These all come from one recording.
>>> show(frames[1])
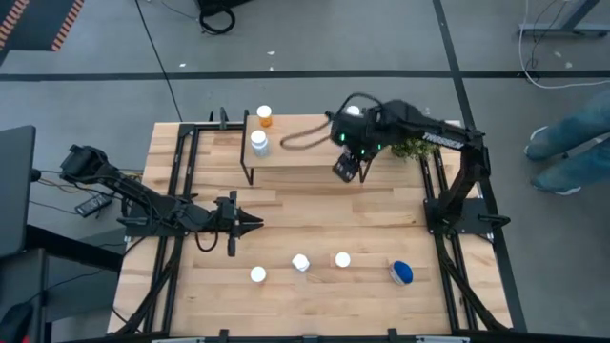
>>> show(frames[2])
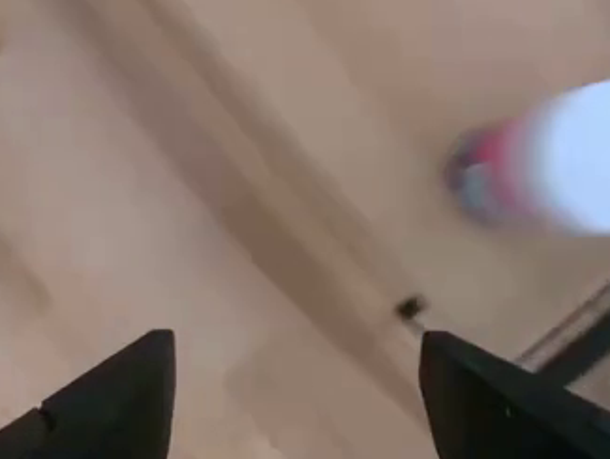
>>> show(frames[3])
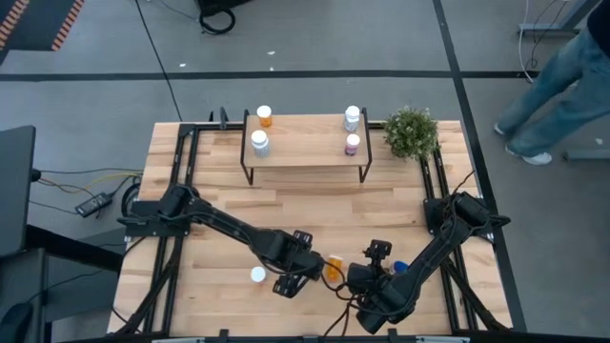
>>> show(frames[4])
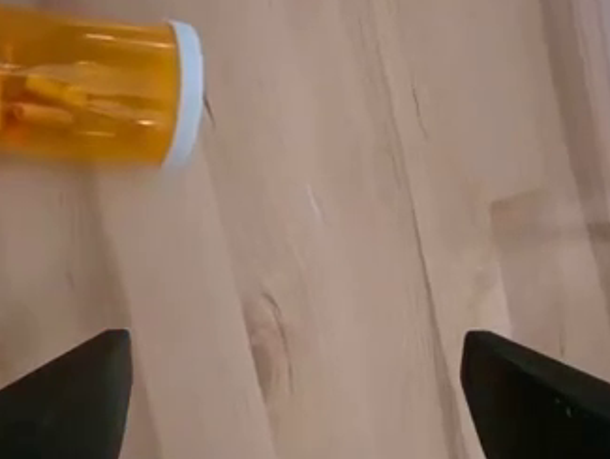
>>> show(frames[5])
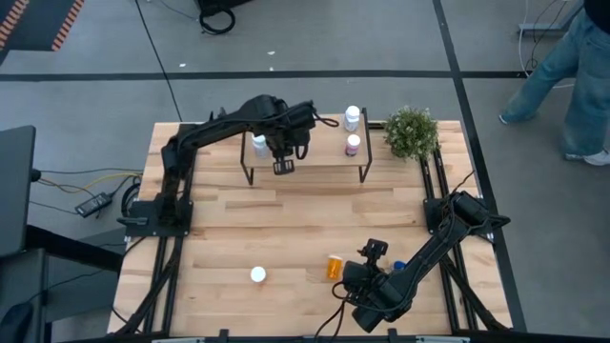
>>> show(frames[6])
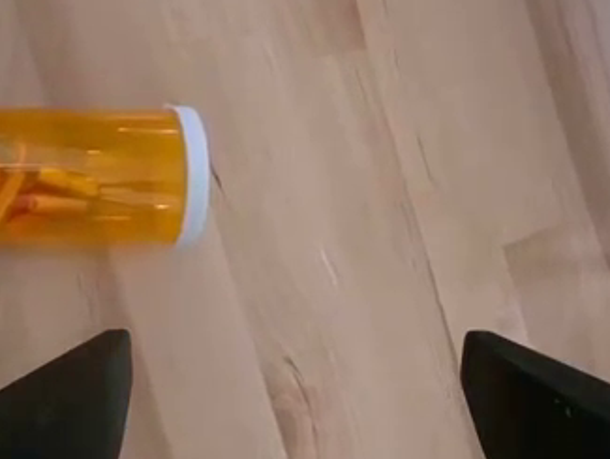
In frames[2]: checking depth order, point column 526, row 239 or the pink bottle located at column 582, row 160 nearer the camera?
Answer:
the pink bottle located at column 582, row 160
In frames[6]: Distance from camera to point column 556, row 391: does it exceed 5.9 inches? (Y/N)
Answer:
N
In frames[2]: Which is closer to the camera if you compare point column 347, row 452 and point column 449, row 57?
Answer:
point column 449, row 57
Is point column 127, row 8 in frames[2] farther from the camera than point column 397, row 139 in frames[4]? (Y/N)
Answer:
Y
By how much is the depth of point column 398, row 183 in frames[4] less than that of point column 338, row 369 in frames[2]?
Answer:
4.5 inches
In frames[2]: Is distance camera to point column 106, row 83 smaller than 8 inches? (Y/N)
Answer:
N
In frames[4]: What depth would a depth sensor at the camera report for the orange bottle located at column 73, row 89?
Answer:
6.6 inches
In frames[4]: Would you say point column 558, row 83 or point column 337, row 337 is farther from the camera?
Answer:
point column 558, row 83
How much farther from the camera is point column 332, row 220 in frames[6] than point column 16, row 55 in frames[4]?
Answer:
3.3 inches
